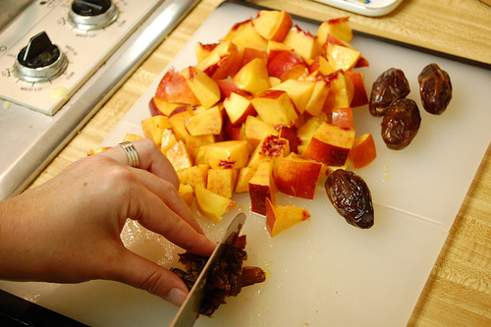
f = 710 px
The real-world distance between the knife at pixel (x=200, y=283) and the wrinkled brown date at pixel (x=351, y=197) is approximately 0.13 meters.
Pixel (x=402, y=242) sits 0.51 meters from the camera.
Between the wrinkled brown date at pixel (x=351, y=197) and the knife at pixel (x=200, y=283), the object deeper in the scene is the wrinkled brown date.
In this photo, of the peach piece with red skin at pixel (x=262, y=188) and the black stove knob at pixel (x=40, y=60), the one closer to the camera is the peach piece with red skin.
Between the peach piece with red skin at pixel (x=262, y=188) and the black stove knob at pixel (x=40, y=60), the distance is 0.23 meters.
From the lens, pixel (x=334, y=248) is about 0.51 meters away.
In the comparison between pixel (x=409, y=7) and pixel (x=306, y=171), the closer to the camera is pixel (x=306, y=171).
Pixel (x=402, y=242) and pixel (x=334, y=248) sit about 0.05 meters from each other.
